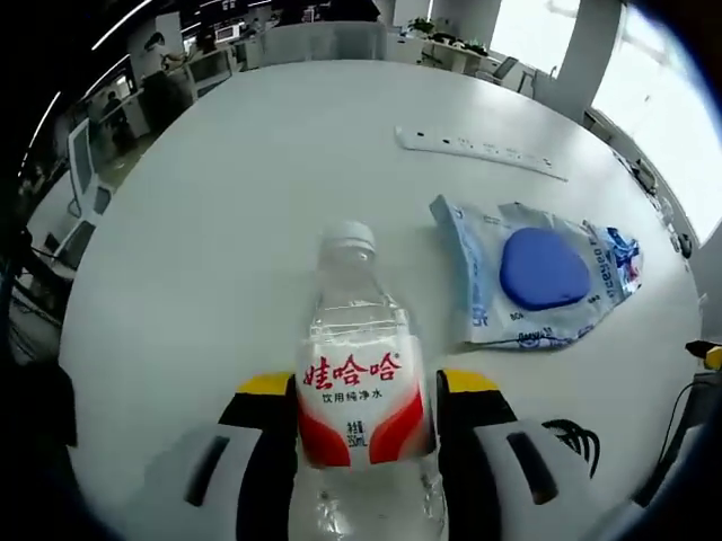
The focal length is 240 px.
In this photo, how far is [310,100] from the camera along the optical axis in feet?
1.01

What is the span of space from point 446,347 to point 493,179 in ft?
0.64

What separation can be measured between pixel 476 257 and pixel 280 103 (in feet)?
1.25

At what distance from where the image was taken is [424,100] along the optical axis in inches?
13.26

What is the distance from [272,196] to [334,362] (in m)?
0.16

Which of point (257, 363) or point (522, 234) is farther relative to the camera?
point (522, 234)

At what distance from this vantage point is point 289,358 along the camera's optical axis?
0.412ft

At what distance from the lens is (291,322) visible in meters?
0.14

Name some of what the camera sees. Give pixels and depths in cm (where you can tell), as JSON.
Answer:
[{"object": "white table", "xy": [226, 236], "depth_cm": 16.6}, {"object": "clear water bottle", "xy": [361, 389]}, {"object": "long white power strip", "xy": [478, 152], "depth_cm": 25.3}]

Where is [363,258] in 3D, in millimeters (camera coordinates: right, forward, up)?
(-2, 117, 5)

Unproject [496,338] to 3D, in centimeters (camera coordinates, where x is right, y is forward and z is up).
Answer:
(7.8, 12.5, -4.3)

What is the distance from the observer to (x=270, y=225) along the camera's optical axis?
0.567 feet

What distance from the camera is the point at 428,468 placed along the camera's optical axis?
95 millimetres

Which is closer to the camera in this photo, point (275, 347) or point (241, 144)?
point (275, 347)

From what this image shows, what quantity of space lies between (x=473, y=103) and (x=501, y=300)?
1.477ft

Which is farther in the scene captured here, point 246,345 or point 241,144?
point 241,144

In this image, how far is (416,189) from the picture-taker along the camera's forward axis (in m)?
0.20

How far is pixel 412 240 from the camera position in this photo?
6.81 inches
